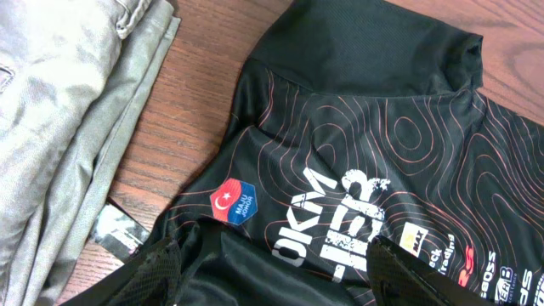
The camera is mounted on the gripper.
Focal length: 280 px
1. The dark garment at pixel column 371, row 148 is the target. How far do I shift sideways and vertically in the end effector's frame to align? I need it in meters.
The gripper should go 0.095m to the right and 0.043m down.
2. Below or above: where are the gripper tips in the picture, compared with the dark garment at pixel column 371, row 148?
The gripper tips appear below the dark garment at pixel column 371, row 148 in the picture.
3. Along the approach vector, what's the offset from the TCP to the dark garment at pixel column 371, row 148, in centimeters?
Around 17.6cm forward.
